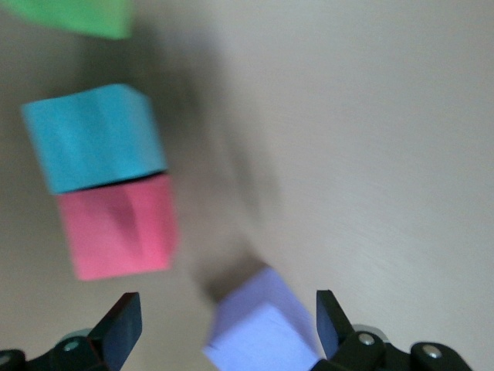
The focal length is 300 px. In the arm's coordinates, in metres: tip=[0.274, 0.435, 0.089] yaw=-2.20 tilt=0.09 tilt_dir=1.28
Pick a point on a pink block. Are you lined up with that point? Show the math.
Pink block: at (120, 226)
Where the gripper would land: (244, 240)
Error right in the picture: about -0.073 m
Error up in the picture: about 0.031 m
Picture right, in the arm's axes = (cos(yaw), sin(yaw)) = (cos(-2.20), sin(-2.20)) = (-0.589, -0.808)
Picture up, in the arm's axes = (-sin(yaw), cos(yaw)) = (0.808, -0.589)
Move = error right * picture right + error up * picture up = -0.073 * (-0.589, -0.808) + 0.031 * (0.808, -0.589) = (0.068, 0.041) m
Target = tip + move = (0.274, 0.435) + (0.068, 0.041) = (0.342, 0.476) m
Distance to move = sqrt(0.068^2 + 0.041^2) = 0.079 m
Lined up (within 0.02 m)? 0.079 >= 0.02, so no
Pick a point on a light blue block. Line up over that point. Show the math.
Light blue block: at (95, 138)
Where the gripper would land: (244, 240)
Error right in the picture: about -0.087 m
Error up in the picture: about 0.087 m
Picture right, in the arm's axes = (cos(yaw), sin(yaw)) = (cos(-2.20), sin(-2.20)) = (-0.589, -0.808)
Picture up, in the arm's axes = (-sin(yaw), cos(yaw)) = (0.808, -0.589)
Move = error right * picture right + error up * picture up = -0.087 * (-0.589, -0.808) + 0.087 * (0.808, -0.589) = (0.122, 0.019) m
Target = tip + move = (0.274, 0.435) + (0.122, 0.019) = (0.396, 0.454) m
Distance to move = sqrt(0.122^2 + 0.019^2) = 0.123 m
Already lined up (within 0.02 m)? 0.123 >= 0.02, so no
